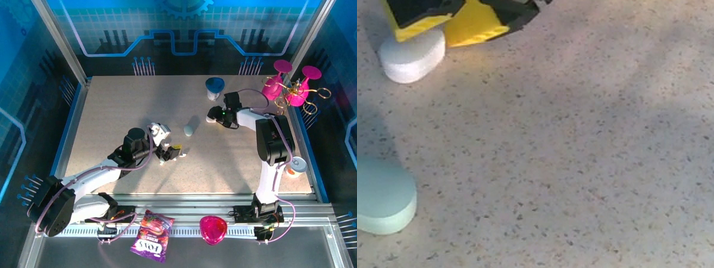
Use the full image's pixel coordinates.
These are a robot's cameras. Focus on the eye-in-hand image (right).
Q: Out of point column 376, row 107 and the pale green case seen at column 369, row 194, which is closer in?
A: the pale green case seen at column 369, row 194
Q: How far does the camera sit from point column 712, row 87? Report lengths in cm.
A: approximately 40.4 centimeters
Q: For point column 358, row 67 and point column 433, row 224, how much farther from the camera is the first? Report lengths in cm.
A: approximately 8.7 centimeters
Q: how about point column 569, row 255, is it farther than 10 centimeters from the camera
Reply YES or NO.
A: YES
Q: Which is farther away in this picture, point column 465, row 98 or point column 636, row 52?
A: point column 636, row 52
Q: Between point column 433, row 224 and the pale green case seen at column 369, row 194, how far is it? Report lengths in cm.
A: approximately 4.5 centimeters
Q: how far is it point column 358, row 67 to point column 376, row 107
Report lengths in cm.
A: approximately 5.3 centimeters
